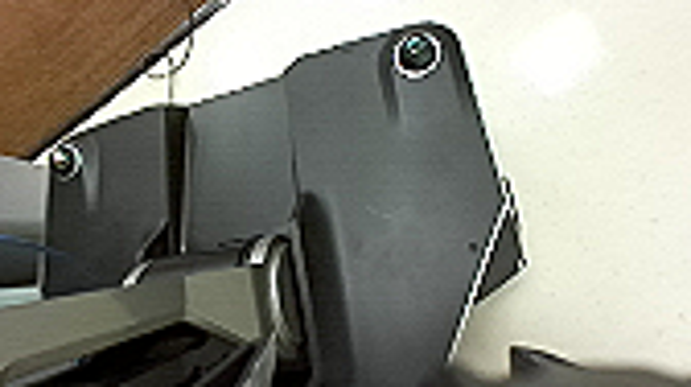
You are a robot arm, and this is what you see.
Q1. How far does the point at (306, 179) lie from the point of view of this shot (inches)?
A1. ~17.8 inches

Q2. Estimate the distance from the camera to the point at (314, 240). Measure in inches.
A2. ~17.0 inches

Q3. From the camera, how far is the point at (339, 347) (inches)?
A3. ~15.7 inches

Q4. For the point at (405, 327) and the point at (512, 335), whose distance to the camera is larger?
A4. The point at (512, 335)

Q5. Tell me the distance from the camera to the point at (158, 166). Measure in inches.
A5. ~20.4 inches

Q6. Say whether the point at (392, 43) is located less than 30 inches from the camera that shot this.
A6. Yes

